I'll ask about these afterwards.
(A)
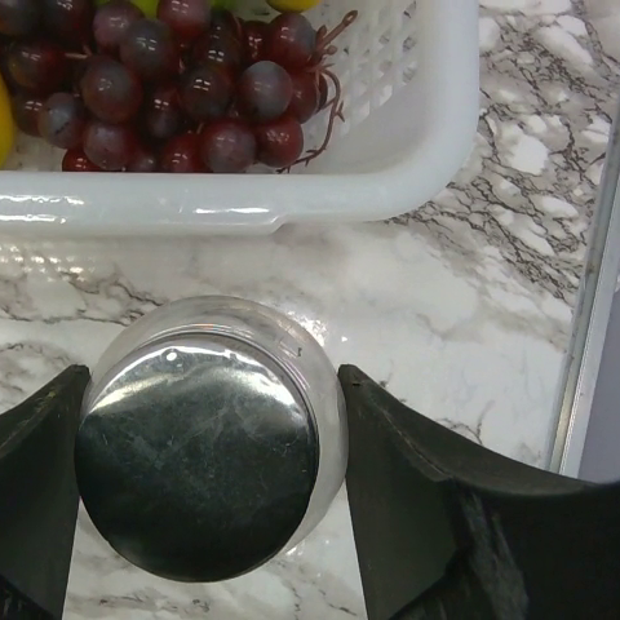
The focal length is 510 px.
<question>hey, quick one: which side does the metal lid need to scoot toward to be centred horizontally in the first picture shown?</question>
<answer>Right.</answer>
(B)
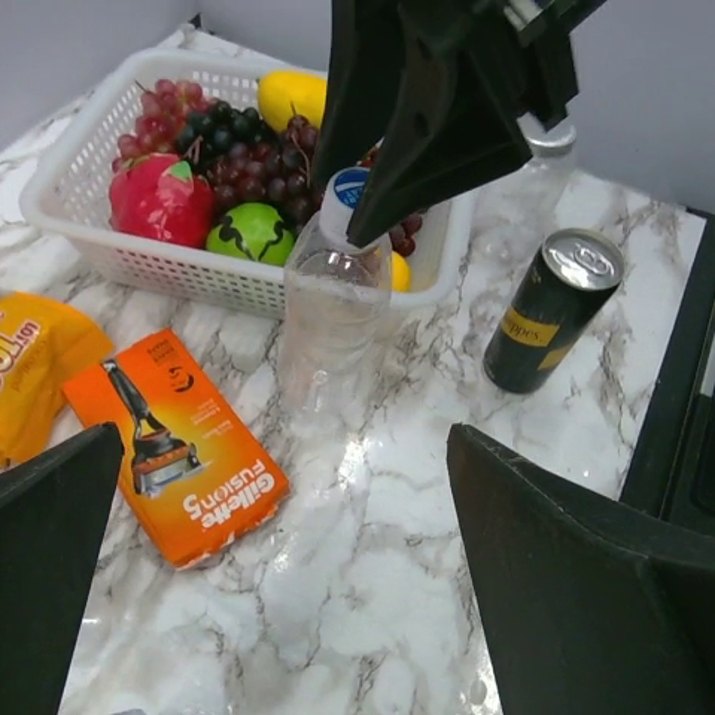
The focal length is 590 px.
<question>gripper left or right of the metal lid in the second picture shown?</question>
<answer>Left.</answer>
